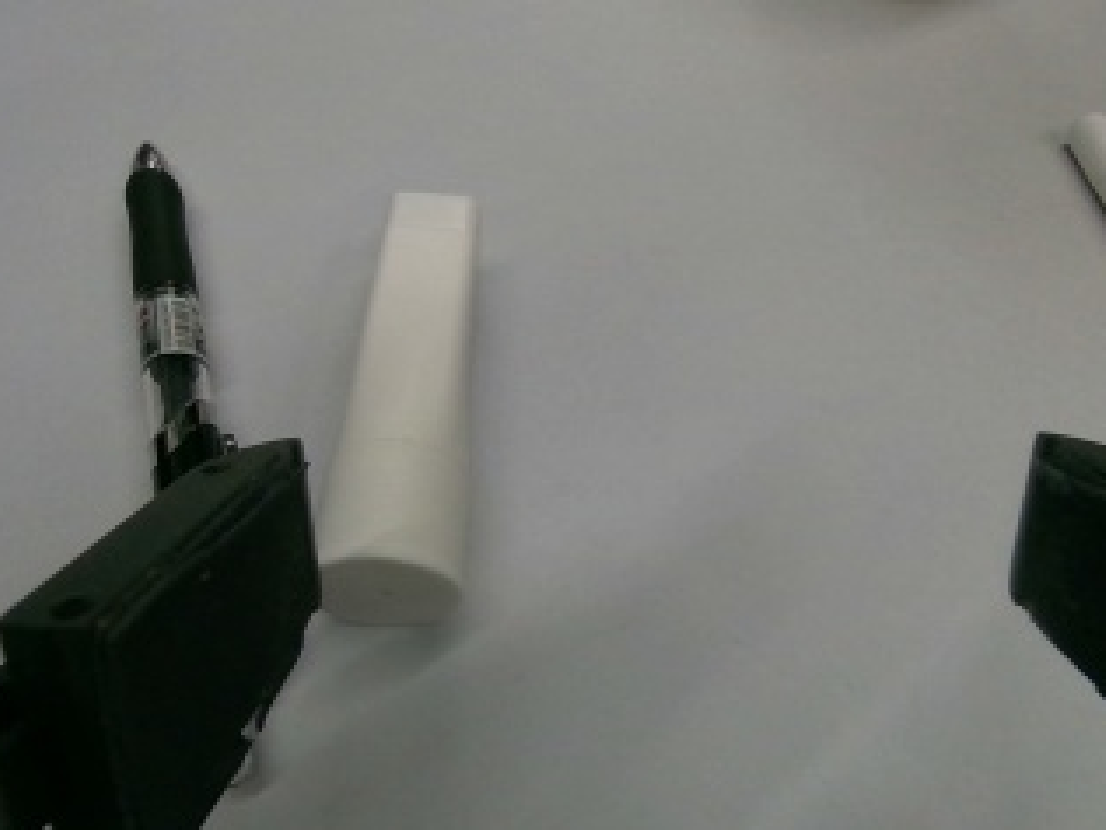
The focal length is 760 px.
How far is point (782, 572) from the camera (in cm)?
14.4
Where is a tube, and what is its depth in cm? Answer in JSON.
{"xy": [404, 411], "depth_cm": 12.9}
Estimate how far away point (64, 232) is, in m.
0.173
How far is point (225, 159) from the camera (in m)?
0.194
